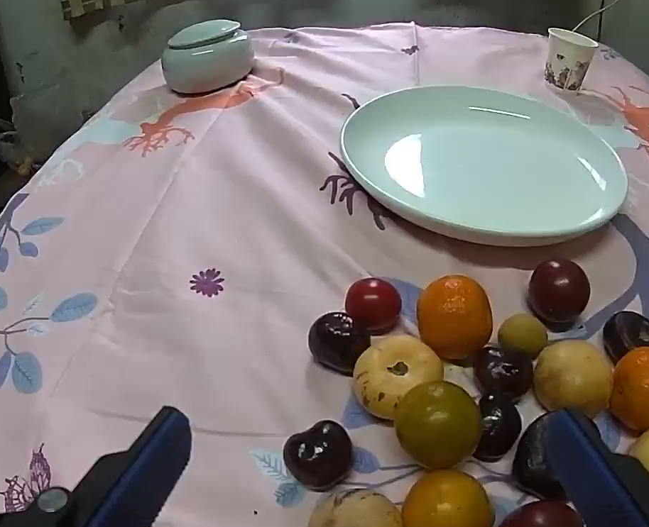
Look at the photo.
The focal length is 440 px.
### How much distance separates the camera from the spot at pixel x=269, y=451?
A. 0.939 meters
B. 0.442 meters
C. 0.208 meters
C

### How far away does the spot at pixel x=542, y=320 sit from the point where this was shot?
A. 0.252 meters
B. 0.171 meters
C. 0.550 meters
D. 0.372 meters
A

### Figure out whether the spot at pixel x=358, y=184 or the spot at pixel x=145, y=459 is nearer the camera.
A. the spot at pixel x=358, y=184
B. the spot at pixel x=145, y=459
B

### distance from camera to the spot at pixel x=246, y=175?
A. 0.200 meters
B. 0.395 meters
B

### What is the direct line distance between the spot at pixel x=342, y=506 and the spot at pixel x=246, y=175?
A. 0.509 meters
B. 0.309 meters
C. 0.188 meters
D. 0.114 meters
B

